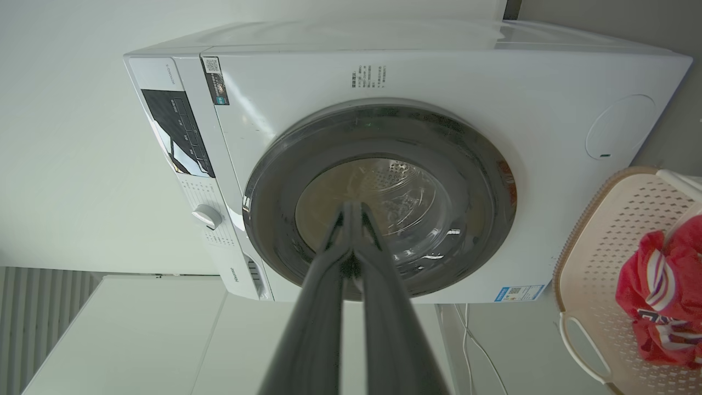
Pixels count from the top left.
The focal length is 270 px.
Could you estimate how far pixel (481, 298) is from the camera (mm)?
Approximately 710 millimetres.
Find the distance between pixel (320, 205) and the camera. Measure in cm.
Approximately 54.4 centimetres.
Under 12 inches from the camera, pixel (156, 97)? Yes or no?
No.
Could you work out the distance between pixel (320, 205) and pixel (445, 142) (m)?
Approximately 0.267 metres.
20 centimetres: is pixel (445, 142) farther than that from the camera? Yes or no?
Yes.
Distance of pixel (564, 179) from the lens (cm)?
Approximately 47.8 centimetres.
